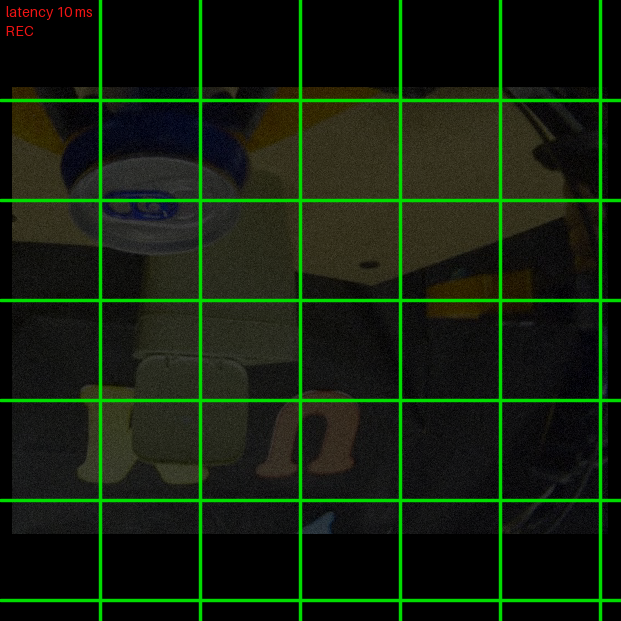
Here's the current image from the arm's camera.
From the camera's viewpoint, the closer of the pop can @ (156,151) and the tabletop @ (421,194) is the pop can.
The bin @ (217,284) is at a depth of 410 millimeters.
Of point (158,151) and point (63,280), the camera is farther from point (63,280).
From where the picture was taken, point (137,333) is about 414 millimeters away.
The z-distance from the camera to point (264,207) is 479 millimeters.
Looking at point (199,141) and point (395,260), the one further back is point (395,260).
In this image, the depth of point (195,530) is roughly 832 millimeters.
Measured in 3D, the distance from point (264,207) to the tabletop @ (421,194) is 299 millimeters.
